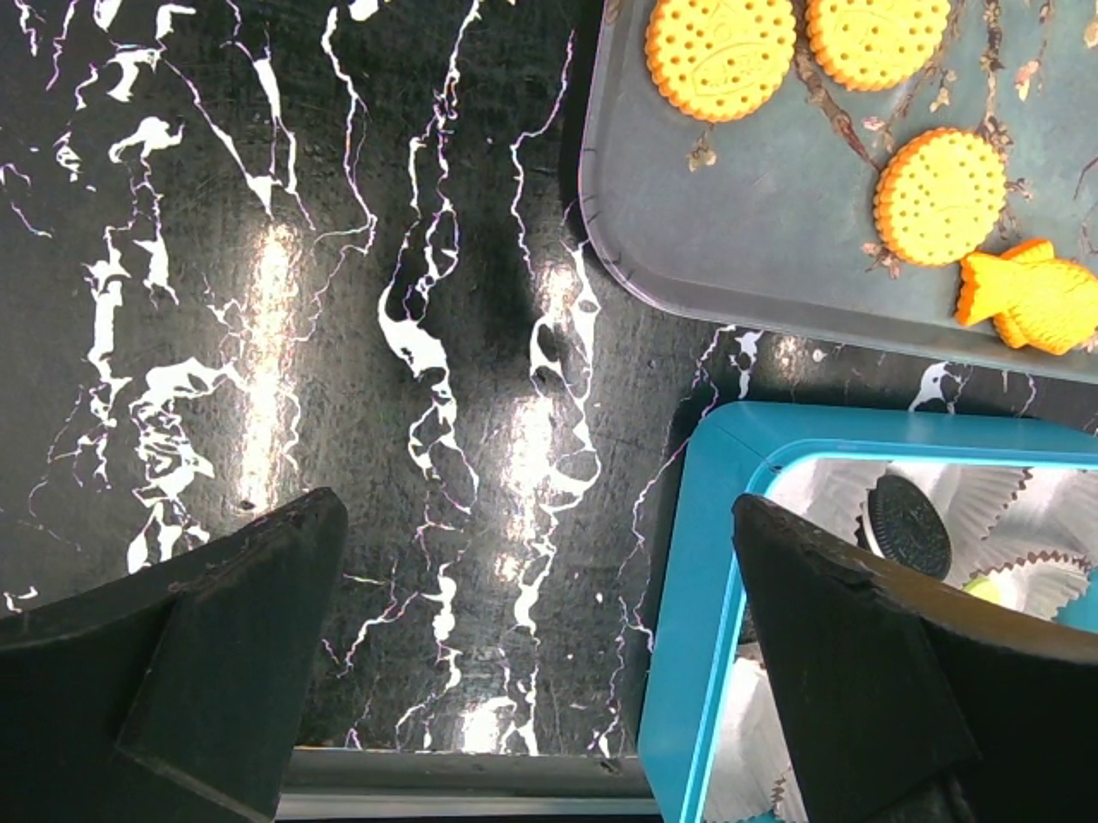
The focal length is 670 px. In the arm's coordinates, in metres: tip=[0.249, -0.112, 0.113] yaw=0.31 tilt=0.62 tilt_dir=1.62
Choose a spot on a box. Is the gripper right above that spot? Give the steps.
Box: at (704, 566)
Where the gripper would land: (494, 396)
Gap right in the image ~ 0.074 m
Gap up in the image ~ -0.058 m
Image right, in the arm's axes = (cos(yaw), sin(yaw)) = (cos(0.31), sin(0.31)) = (0.952, 0.305)
Image up, in the arm's axes = (-sin(yaw), cos(yaw)) = (-0.305, 0.952)
Move = gap right * image right + gap up * image up = 0.074 * (0.952, 0.305) + (-0.058) * (-0.305, 0.952) = (0.088, -0.033) m
Target = tip + move = (0.249, -0.112) + (0.088, -0.033) = (0.337, -0.145) m
Distance to move = sqrt(0.088**2 + (-0.033)**2) = 0.094 m
Lined up (within 0.02 m)? 0.094 >= 0.02, so no
